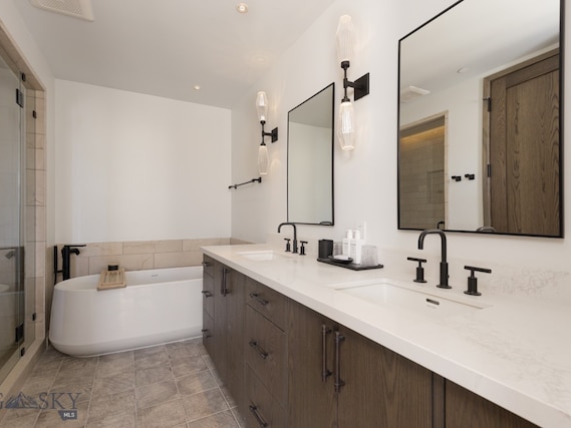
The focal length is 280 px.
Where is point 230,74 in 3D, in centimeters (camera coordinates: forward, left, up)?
(277, 55, 137)

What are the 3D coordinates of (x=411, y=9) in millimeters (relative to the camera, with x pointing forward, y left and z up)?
(1349, -598, 970)

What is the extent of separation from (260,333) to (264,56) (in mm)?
2230

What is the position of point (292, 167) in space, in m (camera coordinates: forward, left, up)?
(2.31, -0.06, 0.38)

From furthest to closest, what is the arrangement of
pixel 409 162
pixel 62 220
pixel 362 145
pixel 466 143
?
pixel 62 220 > pixel 362 145 > pixel 409 162 > pixel 466 143

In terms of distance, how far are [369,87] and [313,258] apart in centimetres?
107

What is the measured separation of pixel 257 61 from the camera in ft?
8.28

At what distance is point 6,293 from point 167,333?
118 centimetres

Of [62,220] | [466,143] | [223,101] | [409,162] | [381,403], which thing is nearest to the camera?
[381,403]

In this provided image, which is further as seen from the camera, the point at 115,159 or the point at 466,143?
the point at 115,159

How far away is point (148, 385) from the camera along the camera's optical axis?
6.42 ft

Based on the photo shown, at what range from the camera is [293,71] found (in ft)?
7.50

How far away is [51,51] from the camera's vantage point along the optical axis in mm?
2360

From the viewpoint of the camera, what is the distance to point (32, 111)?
2.40 metres

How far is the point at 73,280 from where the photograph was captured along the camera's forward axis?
2.65m

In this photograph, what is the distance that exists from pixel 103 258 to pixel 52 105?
63.5 inches

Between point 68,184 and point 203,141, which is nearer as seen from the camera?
point 68,184

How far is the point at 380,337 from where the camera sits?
0.68m

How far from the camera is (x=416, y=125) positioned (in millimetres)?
1315

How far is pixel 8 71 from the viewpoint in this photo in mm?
1957

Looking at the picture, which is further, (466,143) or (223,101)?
(223,101)

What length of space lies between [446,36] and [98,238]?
341 centimetres

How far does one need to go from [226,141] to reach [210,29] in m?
1.71
